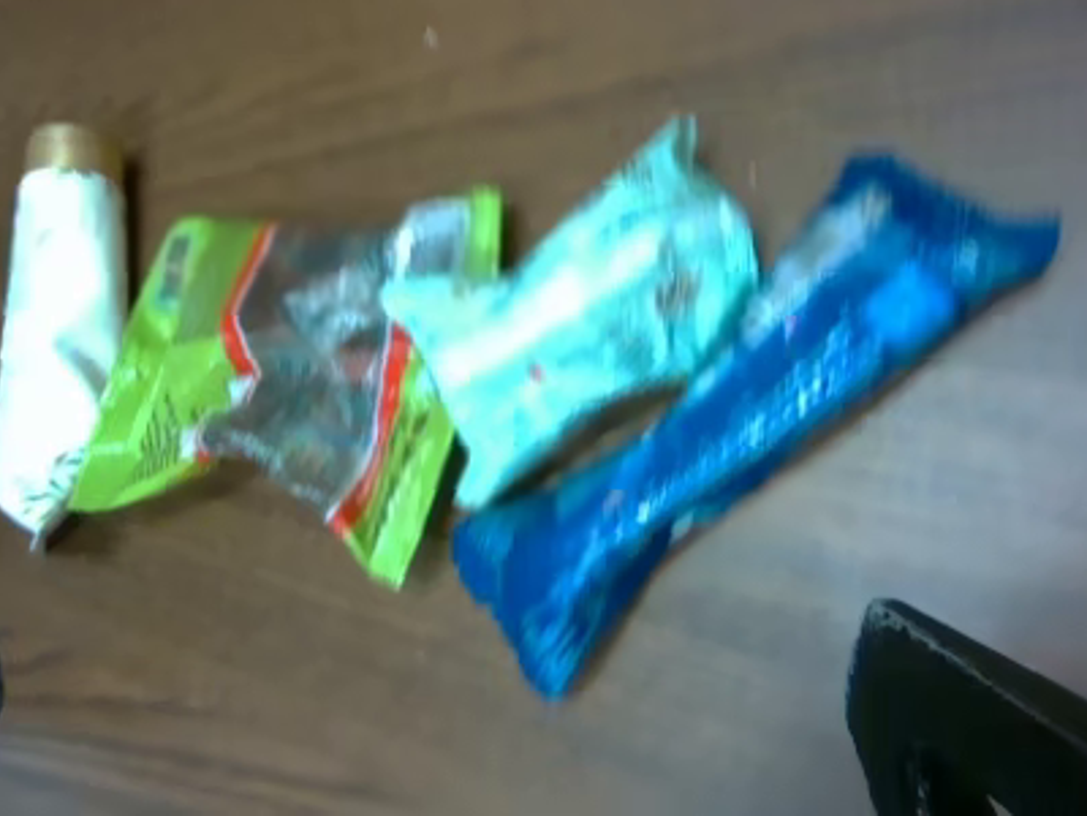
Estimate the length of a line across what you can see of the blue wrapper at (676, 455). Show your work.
Real span ≈ 17.9 cm
Edge pixels: (495, 616), (965, 200)
Span in pixels = √((965 - 495)² + (616 - 200)²) = 628 px
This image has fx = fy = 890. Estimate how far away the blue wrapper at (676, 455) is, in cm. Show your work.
Depth = focal length × real span / span in pixels = 890 × 17.9 / 628 = 25.4 cm
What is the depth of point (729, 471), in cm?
23.9
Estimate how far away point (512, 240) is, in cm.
33.5
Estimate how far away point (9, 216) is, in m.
0.522
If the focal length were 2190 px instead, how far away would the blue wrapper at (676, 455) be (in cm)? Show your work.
Depth = focal length × real span / span in pixels = 2190 × 17.9 / 628 = 62.4 cm
